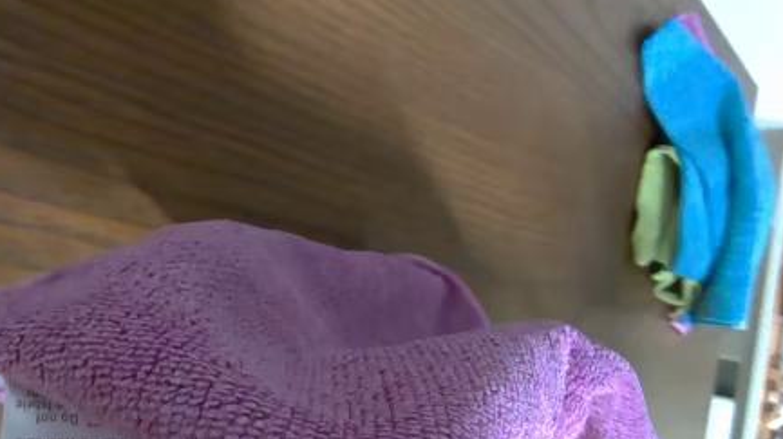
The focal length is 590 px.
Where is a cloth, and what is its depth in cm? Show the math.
Position in the image: (697, 102)
Endpoints: (694, 35), (739, 326)
Apparent size = sqrt((739 - 694)^2 + (326 - 35)^2) = 294 px
True size: about 26.2 cm
Distance = focal length * true size / apparent size = 590 * 26.2 / 294 = 52.6 cm
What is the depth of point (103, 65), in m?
0.186
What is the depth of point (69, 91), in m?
0.179
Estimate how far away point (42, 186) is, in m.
0.177
